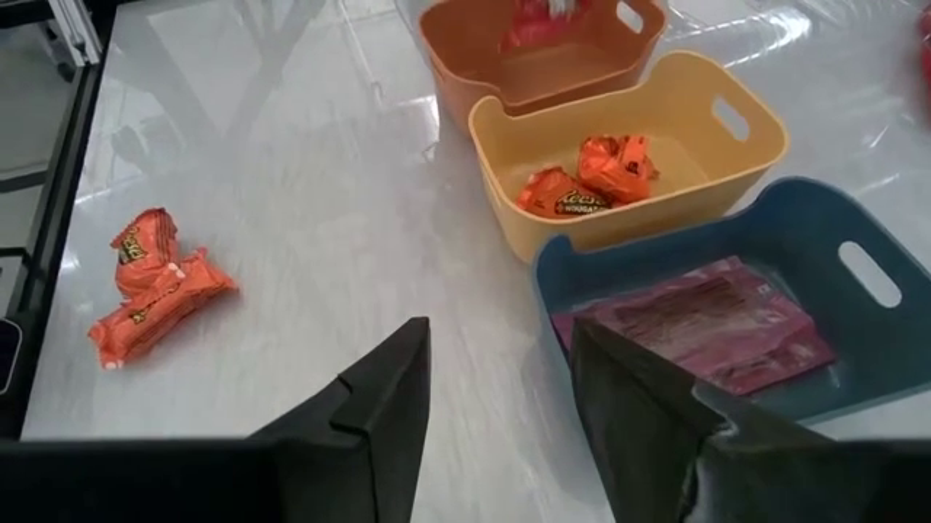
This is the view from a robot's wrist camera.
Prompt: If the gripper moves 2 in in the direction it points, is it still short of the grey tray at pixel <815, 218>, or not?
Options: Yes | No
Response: Yes

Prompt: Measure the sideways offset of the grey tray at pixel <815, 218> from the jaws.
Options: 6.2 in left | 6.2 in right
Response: 6.2 in right

